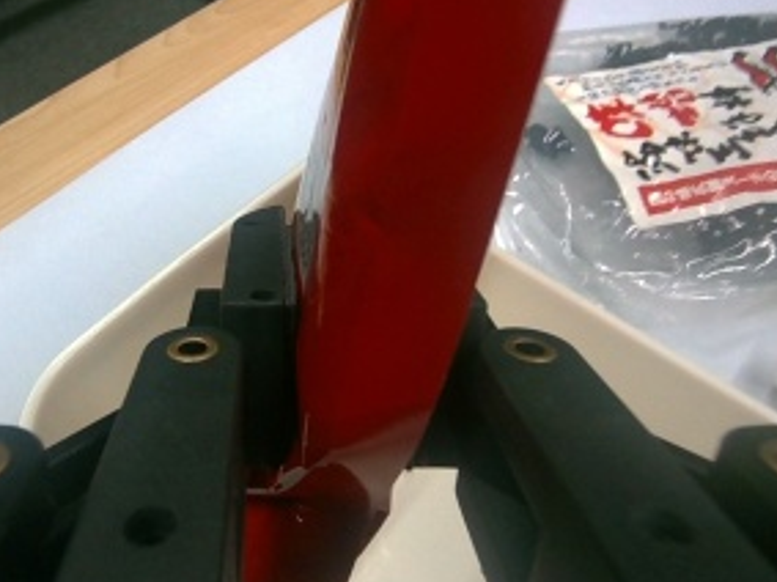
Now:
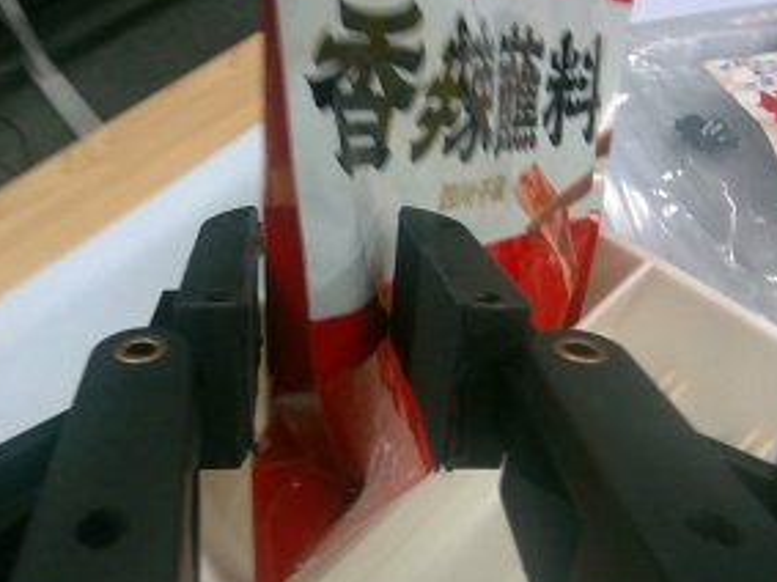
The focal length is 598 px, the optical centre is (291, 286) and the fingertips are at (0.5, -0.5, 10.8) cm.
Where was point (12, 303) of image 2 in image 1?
out of view
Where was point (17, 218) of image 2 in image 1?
out of view
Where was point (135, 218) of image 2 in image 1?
[19, 229]
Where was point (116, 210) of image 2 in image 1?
out of view
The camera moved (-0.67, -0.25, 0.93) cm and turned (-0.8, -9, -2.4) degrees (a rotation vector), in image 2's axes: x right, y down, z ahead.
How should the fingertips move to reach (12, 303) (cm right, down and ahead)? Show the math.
Match in image 1: out of view, so can't triangulate
Depth ≈ 26.5 cm
Right of the camera = (x - centre x) * depth / focal length = (12 - 291) * 26.5 / 598 = -12.4 cm
Down from the camera = (y - centre y) * depth / focal length = (303 - 286) * 26.5 / 598 = 0.8 cm
Offset = (right, down, depth) - fingertips = (-12.4, 0.8, 26.5) - (0.5, -0.5, 10.8) = (-12.9, 1.3, 15.7) cm
Would the fingertips close on that exact spot? no
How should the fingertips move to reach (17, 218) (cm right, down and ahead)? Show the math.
Match in image 1: out of view, so can't triangulate
Depth ≈ 32.2 cm
Right of the camera = (x - centre x) * depth / focal length = (17 - 291) * 32.2 / 598 = -14.8 cm
Down from the camera = (y - centre y) * depth / focal length = (218 - 286) * 32.2 / 598 = -3.7 cm
Offset = (right, down, depth) - fingertips = (-14.8, -3.7, 32.2) - (0.5, -0.5, 10.8) = (-15.3, -3.2, 21.4) cm
Would the fingertips close on that exact spot? no
